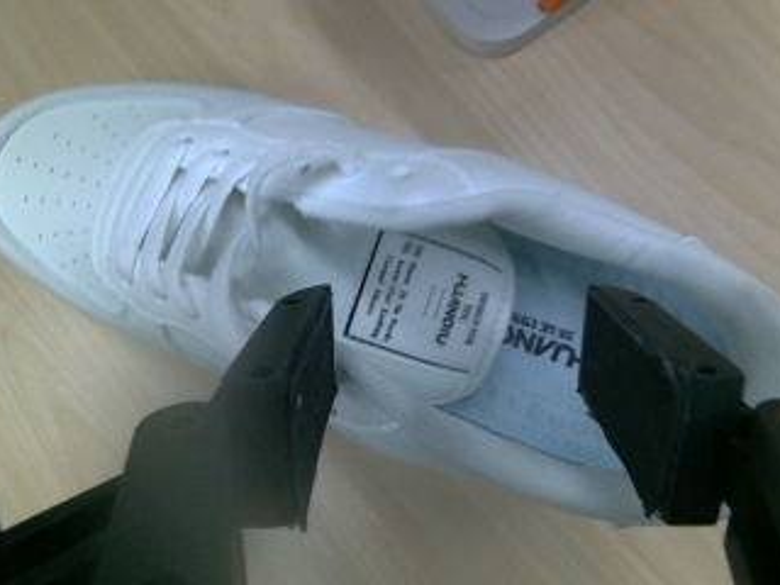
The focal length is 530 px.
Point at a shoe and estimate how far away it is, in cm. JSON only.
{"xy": [184, 201], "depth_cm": 15.3}
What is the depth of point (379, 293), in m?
0.155
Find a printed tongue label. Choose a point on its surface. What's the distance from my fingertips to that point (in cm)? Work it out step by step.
Where the fingertips would meet: pixel (454, 332), depth ≈ 11.2 cm
Printed tongue label: pixel (430, 310), depth ≈ 15.5 cm
Forward = object depth - fingertip depth = 15.5 - 11.2 = 4.3 cm
Right of the fingertips ≈ -0.4 cm
Down from the fingertips ≈ -0.3 cm
Distance = √(forward² + right² + down²) = √(4.3² + (-0.4)² + (-0.3)²) = 4.3 cm
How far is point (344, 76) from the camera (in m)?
0.229
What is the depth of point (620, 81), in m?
0.220
